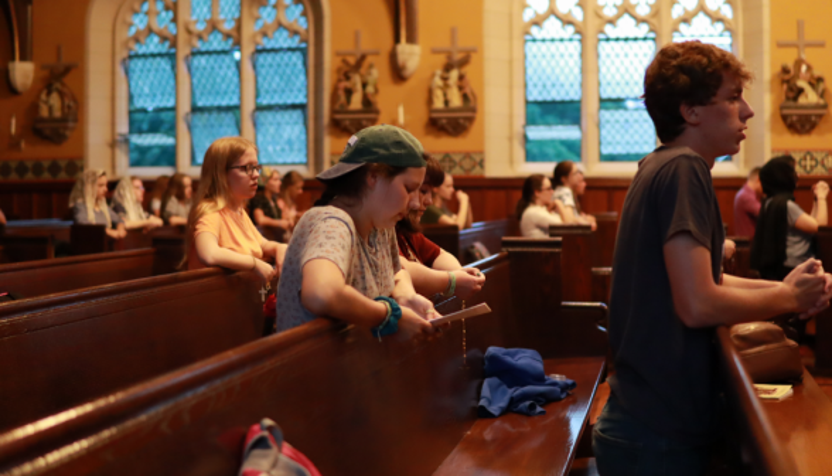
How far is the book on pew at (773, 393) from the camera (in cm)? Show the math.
Edges: (755, 391), (792, 392)
True size ≈ 14.3 cm
Size in pixels = √((792 − 755)² + (392 − 391)²) = 37 px
Focal length ≈ 790 px
Depth = focal length × true size / size in pixels = 790 × 14.3 / 37 = 305.3 cm
